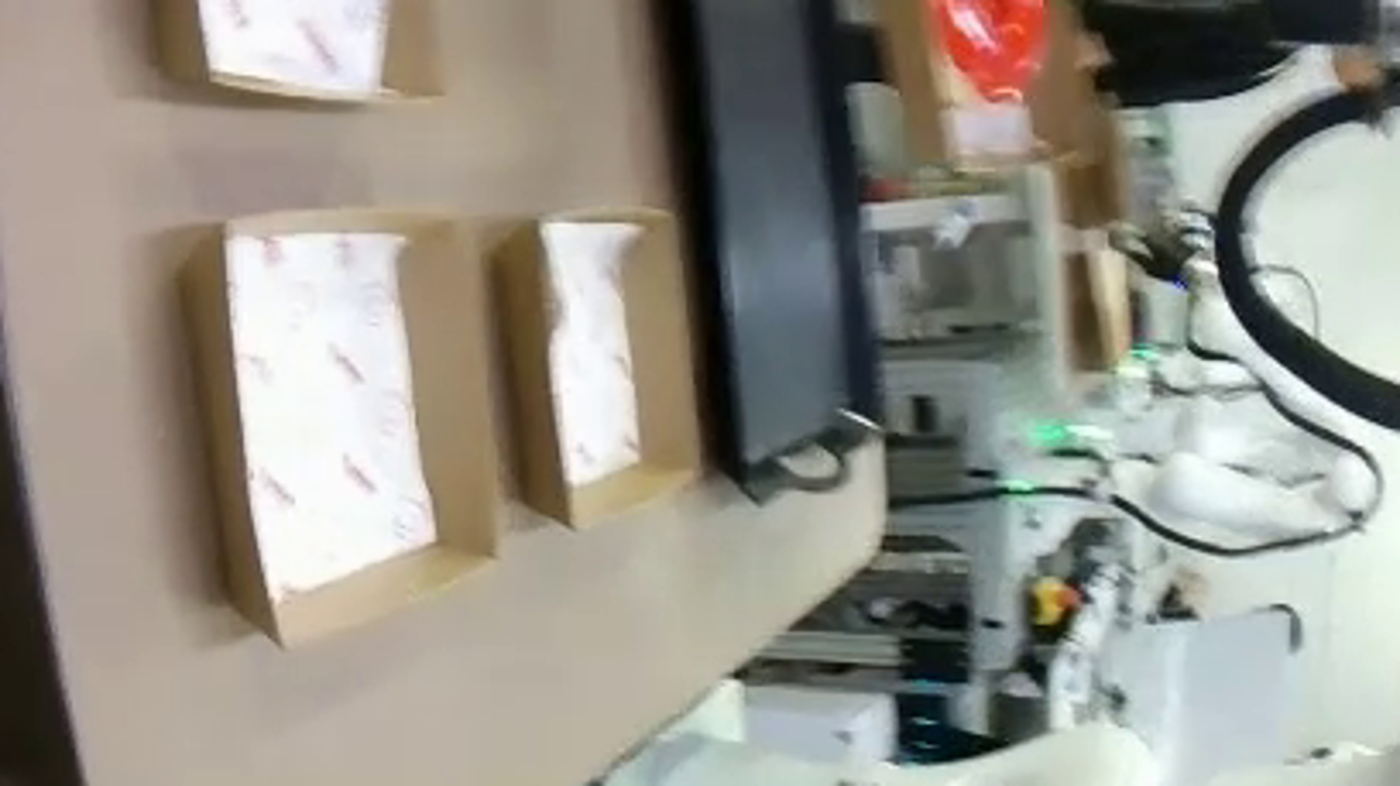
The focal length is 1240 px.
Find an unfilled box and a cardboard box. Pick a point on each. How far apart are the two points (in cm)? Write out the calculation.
Unfilled box: pixel (331, 358), depth ≈ 47.4 cm
Cardboard box: pixel (444, 279), depth ≈ 50.3 cm
Difference in the image plane ≈ 5.5 cm
Depth difference = 50.3 − 47.4 = 2.9 cm
Distance = √(difference in the image plane² + depth difference²) = √(5.5² + 2.9²) = 6.2 cm
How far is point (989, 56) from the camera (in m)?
0.48
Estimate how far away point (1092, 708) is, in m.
2.67
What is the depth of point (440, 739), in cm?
53.9
